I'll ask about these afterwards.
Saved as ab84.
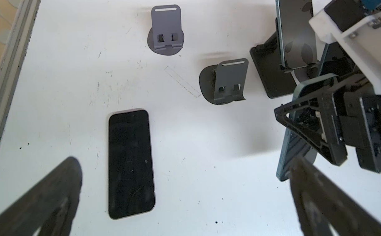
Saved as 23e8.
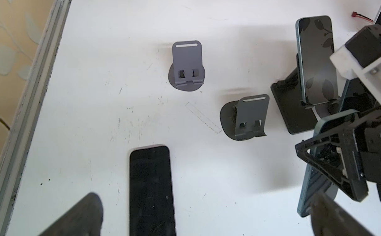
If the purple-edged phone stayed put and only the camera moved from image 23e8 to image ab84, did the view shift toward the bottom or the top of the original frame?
the bottom
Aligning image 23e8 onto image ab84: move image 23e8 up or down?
up
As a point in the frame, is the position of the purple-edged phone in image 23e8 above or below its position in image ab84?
below
